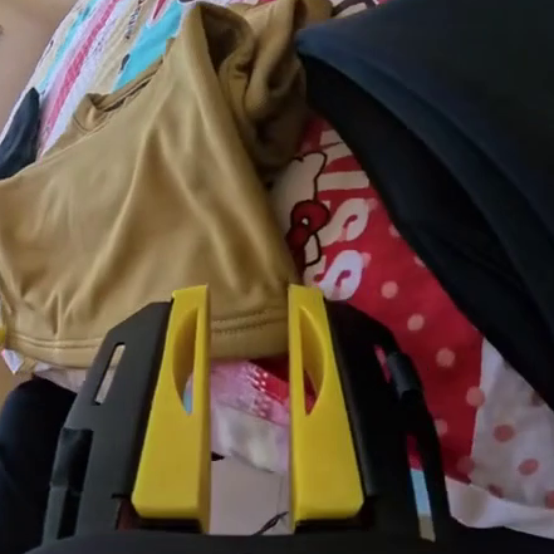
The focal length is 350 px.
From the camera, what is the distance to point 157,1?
55.2 centimetres

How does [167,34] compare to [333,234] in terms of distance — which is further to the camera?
[167,34]

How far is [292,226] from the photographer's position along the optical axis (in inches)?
8.23

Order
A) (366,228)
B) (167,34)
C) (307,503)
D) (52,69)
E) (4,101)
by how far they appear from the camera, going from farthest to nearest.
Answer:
(4,101) > (52,69) > (167,34) > (366,228) > (307,503)

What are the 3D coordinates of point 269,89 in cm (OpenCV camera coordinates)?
(-0.3, -11.6, 20.2)

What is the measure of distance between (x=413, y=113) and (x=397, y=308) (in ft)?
0.30

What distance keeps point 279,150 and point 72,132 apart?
43.2 centimetres

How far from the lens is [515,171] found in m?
0.08

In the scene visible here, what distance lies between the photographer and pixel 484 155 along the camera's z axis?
8.9 cm

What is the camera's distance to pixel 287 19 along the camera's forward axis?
20.1cm

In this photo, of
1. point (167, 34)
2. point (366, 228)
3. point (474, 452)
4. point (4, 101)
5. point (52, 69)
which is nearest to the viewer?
point (474, 452)

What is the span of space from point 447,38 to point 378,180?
0.09 m

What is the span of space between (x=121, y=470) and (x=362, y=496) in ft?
0.16

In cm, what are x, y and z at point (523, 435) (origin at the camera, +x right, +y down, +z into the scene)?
(11.3, 6.8, 12.7)

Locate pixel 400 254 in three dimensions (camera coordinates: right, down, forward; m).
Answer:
(0.063, -0.012, 0.176)

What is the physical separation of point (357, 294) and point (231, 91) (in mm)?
142

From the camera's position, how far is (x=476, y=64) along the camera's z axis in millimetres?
96

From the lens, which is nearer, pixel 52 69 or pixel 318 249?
pixel 318 249

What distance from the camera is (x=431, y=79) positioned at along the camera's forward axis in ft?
0.33

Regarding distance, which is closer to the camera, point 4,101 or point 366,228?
point 366,228

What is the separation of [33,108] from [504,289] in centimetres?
109.8

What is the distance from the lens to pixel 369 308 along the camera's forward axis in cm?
17.4

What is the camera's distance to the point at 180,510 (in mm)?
55
